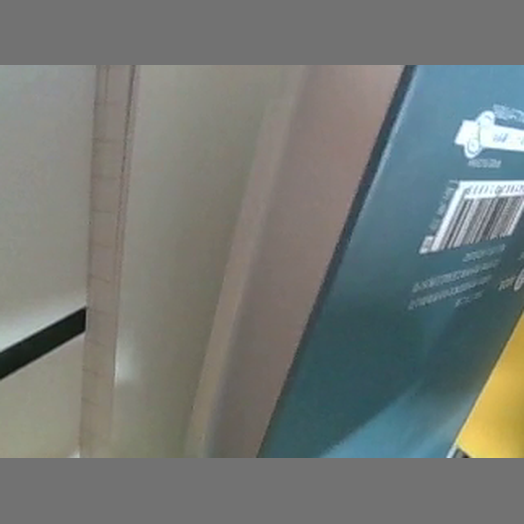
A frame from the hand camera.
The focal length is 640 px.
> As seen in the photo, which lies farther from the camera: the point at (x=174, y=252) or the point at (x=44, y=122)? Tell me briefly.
The point at (x=174, y=252) is further away.
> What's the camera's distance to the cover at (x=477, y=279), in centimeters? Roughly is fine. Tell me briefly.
The cover at (x=477, y=279) sits about 10 centimetres away.
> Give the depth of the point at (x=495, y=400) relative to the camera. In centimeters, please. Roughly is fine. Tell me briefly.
16 centimetres from the camera.
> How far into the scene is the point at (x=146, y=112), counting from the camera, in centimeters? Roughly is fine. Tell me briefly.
About 10 centimetres.
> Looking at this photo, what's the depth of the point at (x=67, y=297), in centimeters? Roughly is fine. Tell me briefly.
That's 10 centimetres.
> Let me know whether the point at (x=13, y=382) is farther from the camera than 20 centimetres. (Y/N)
N
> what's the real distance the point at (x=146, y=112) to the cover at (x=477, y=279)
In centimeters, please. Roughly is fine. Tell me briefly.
About 6 centimetres, straight-line.
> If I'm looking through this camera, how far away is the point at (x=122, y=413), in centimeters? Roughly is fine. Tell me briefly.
11 centimetres.
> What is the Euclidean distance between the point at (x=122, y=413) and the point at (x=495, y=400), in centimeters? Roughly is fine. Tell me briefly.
Roughly 10 centimetres.
